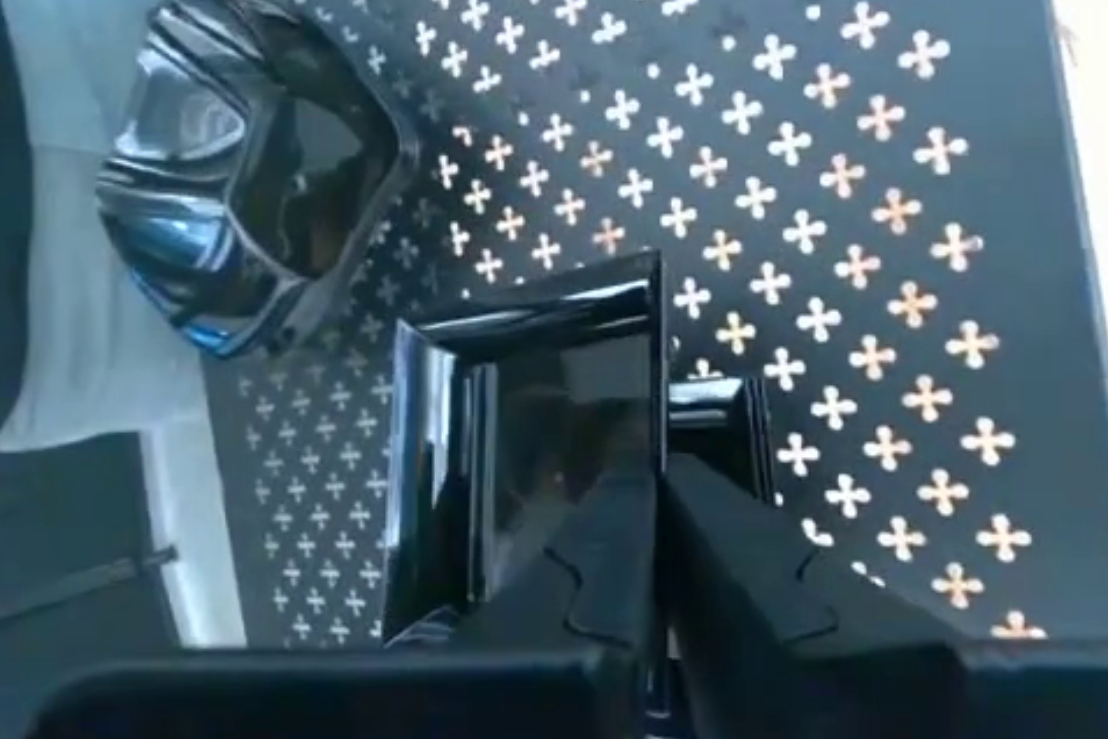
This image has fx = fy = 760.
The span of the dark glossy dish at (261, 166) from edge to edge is 0.067 m.
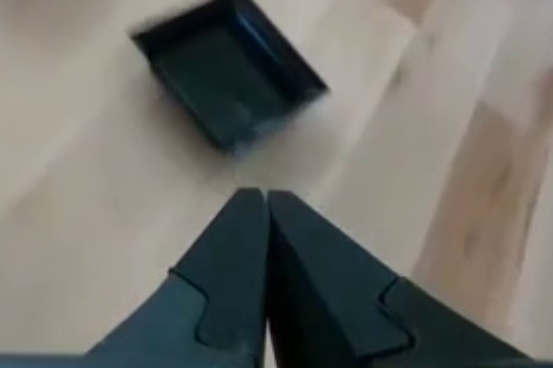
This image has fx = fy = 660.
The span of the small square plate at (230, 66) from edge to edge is 0.061 m.
